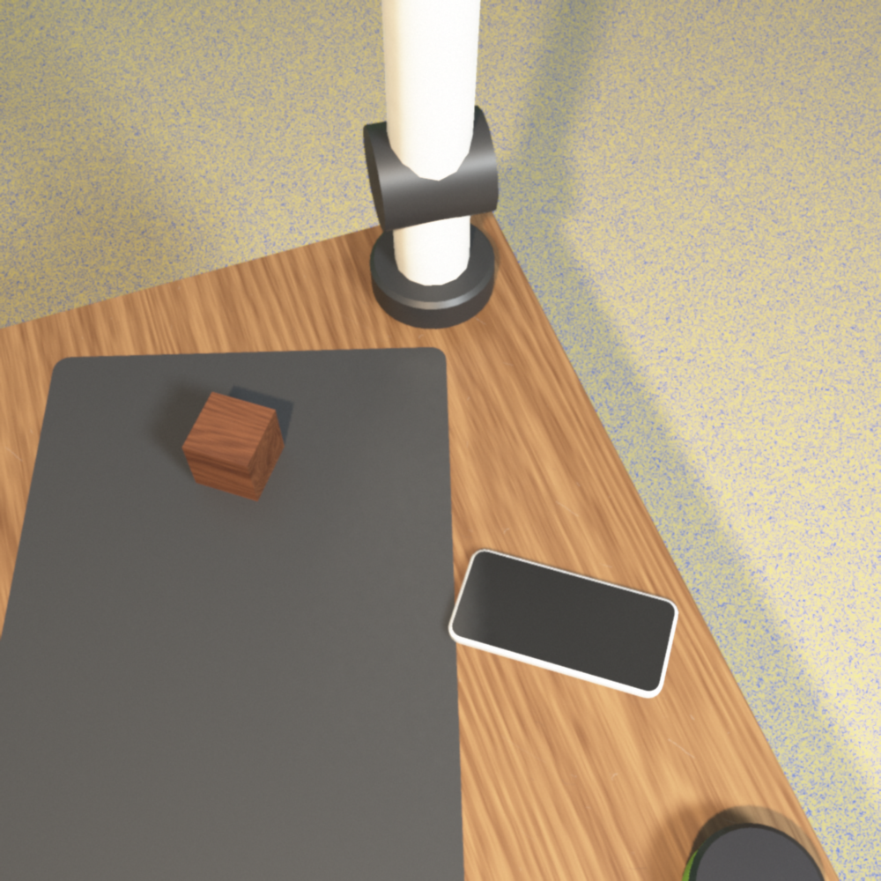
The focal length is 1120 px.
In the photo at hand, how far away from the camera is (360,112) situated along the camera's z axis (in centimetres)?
227.4

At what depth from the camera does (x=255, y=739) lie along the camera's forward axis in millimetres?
763

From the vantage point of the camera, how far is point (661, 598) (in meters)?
0.806

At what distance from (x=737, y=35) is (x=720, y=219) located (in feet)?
1.763

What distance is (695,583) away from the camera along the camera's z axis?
1714 mm

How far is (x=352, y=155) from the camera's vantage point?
220.9 centimetres

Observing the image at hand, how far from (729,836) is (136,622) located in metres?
0.431

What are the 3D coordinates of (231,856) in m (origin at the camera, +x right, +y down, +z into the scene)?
(-0.135, 0.269, 0.722)

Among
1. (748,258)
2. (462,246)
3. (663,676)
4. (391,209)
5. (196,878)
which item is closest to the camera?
(196,878)

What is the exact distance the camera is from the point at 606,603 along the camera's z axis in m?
0.803

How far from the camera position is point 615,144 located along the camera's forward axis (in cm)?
221.7

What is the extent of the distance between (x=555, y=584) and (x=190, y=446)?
287 mm

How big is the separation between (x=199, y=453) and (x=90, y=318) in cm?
21.5

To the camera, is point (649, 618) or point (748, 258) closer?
point (649, 618)

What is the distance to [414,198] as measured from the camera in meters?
0.828

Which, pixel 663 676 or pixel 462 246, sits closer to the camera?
pixel 663 676

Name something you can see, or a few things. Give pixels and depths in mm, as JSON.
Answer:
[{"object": "phone", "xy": [565, 623], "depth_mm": 796}]

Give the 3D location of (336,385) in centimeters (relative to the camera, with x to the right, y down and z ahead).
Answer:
(-8.5, -4.5, 91.7)
